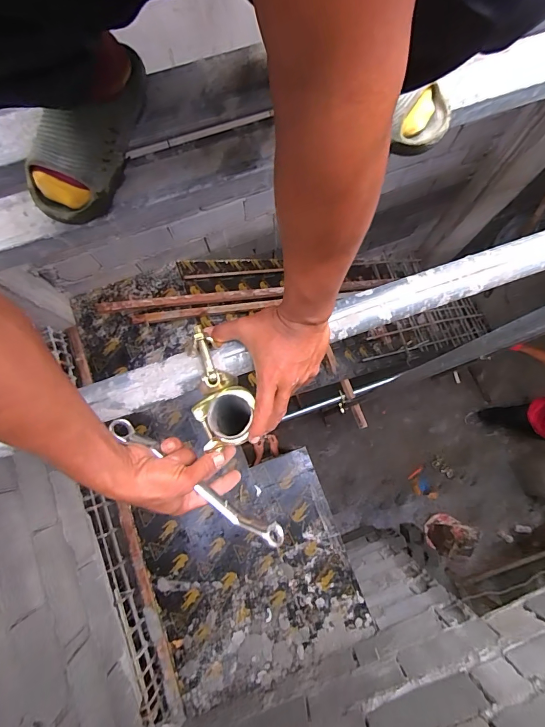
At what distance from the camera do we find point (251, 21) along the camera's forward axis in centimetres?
110.8

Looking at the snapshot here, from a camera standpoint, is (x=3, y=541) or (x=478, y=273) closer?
(x=478, y=273)

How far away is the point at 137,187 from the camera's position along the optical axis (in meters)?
0.512

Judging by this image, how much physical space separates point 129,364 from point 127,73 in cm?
202.9

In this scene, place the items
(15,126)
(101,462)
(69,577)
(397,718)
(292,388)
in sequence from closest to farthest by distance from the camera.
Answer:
(101,462), (292,388), (15,126), (397,718), (69,577)

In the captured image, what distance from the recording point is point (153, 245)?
232.7cm

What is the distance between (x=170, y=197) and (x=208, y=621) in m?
2.415

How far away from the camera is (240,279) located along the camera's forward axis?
289.2 cm

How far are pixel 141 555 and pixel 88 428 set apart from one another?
230.0 cm

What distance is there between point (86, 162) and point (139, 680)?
2.639 metres

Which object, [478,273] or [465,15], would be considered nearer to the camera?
[465,15]

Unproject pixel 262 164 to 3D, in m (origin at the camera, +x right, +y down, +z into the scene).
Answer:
(-0.014, -0.270, 0.519)

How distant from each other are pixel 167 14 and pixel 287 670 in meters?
2.942

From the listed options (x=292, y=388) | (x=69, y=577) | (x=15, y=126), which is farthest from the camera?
(x=69, y=577)

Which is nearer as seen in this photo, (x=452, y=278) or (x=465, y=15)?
(x=465, y=15)

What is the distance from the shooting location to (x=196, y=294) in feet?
8.342

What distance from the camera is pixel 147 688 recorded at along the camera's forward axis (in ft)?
7.212

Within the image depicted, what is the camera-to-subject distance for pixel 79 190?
0.481 metres

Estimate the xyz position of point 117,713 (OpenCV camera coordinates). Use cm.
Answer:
(-71.9, 162.0, 176.7)

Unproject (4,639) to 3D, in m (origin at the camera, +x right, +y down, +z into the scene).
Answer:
(-0.890, 0.918, 1.269)

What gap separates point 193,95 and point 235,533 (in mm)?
2190

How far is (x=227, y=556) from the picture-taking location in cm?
223.1

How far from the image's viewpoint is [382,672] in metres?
1.838
